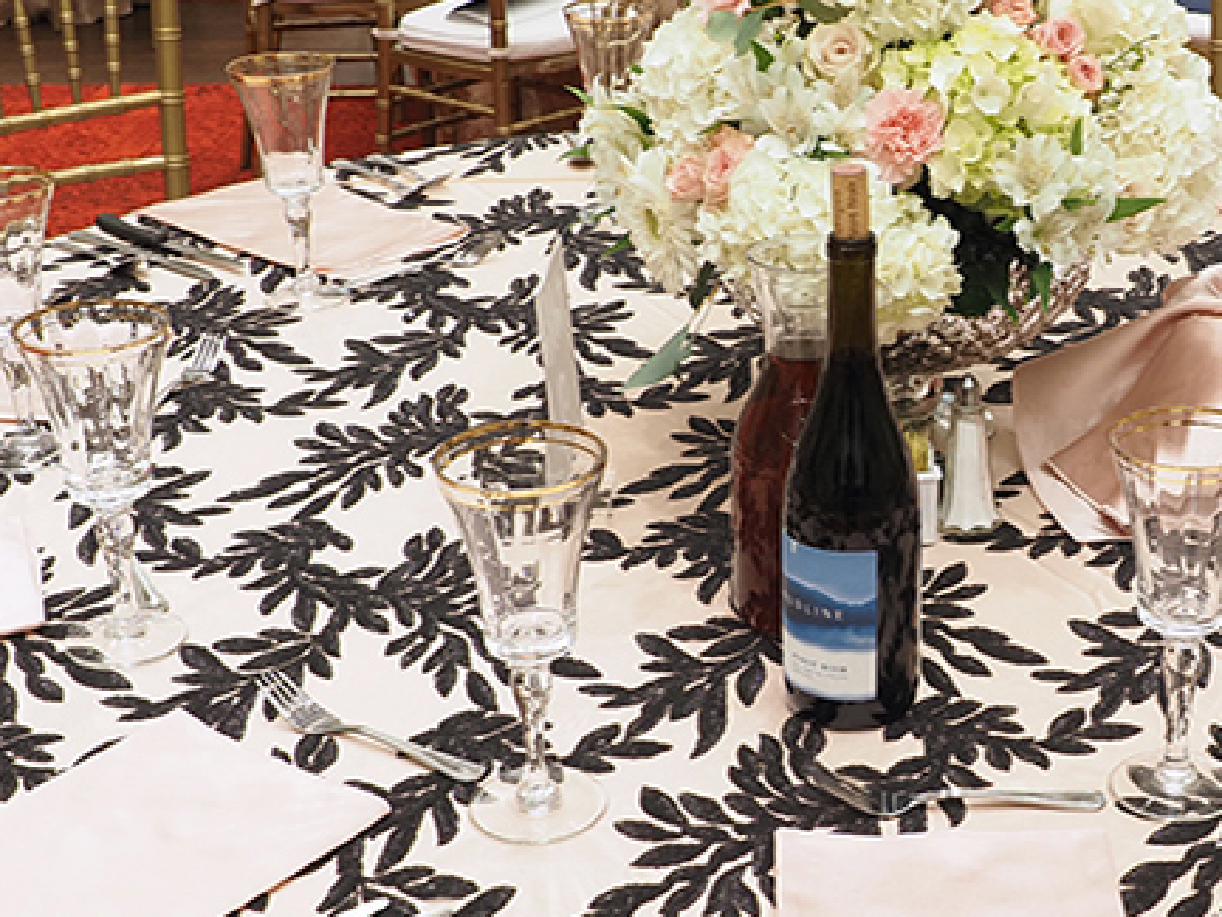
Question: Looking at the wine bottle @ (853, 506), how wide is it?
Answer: 0.2 feet

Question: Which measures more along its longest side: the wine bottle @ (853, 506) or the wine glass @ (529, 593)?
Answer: The wine bottle

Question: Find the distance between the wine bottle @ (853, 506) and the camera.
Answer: 4.6 feet

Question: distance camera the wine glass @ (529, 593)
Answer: 4.4 feet

